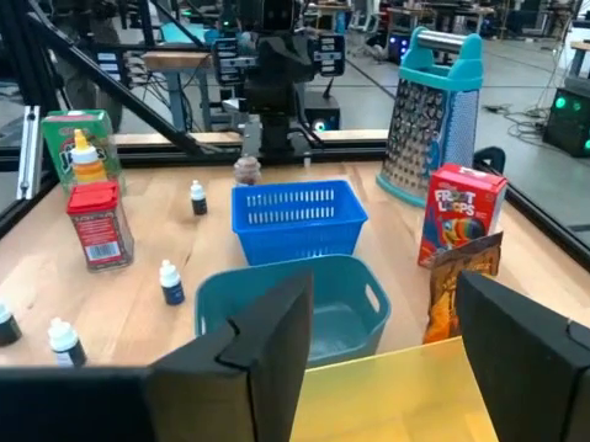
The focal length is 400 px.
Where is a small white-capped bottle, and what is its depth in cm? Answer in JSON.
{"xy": [169, 272], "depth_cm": 39.3}
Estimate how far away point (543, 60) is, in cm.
537.0
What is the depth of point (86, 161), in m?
0.50
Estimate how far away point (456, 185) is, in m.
0.42
